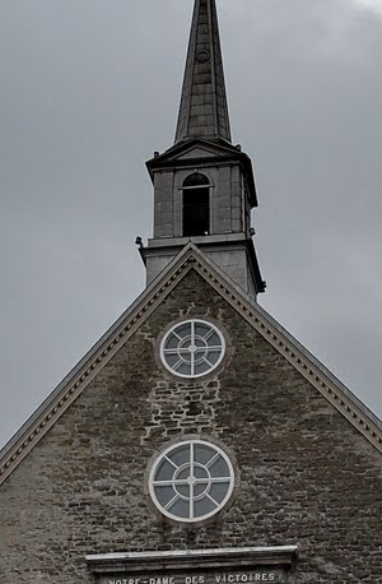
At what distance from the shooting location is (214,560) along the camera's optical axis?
23969 mm

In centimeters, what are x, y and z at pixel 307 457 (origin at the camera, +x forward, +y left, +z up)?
(2479, -231, -328)

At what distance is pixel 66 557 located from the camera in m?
24.8

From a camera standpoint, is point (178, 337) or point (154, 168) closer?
point (178, 337)

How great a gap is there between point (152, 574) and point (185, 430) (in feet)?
10.2

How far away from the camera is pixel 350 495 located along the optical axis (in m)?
24.3

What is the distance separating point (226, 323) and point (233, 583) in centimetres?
564

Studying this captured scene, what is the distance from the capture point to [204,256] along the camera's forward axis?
2719 centimetres

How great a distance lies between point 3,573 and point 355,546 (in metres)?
7.06

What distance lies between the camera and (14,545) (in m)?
25.2

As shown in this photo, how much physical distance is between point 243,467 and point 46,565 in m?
4.40

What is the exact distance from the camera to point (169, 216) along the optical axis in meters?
30.9

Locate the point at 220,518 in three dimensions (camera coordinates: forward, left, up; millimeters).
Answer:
(24618, -592, -4467)

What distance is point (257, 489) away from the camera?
24.7 meters

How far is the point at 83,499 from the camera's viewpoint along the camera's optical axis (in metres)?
25.4

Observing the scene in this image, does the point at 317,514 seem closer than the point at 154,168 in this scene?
Yes

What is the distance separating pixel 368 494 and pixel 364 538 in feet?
2.95

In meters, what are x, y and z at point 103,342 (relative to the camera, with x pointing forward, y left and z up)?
(26.72, 1.86, -1.08)

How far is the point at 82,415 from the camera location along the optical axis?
26.2 m

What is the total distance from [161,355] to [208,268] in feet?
7.06

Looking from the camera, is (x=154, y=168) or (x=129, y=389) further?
(x=154, y=168)
